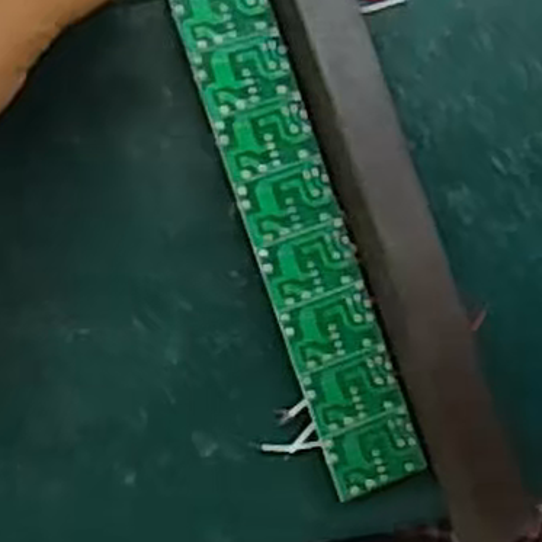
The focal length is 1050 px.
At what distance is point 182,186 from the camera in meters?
0.311

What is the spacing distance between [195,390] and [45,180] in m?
0.076

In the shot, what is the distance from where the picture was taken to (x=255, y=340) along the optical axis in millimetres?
314

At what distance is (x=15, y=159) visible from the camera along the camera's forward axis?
1.006 feet

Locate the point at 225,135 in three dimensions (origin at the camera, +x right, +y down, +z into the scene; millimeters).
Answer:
(-13, -38, 296)

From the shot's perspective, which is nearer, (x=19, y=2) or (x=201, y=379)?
(x=19, y=2)

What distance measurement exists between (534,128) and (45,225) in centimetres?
14.9

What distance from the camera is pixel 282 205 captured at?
0.300 meters

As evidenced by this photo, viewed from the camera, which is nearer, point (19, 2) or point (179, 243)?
point (19, 2)

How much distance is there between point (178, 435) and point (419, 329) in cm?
7.8

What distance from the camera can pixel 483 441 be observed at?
1.016 feet

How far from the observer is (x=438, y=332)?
0.305 metres

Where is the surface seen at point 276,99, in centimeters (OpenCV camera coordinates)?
(0.2, -4.9, 29.9)

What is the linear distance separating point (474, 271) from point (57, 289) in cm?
12.5

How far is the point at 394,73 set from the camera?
316 mm

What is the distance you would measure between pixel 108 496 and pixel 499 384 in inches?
4.85

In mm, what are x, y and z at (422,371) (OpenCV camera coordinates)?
(43, 29, 306)

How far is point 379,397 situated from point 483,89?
0.318 feet

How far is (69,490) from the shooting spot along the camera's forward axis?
31.5 cm

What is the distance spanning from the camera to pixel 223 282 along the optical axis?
31.4 centimetres

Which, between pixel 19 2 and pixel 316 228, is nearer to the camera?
pixel 19 2
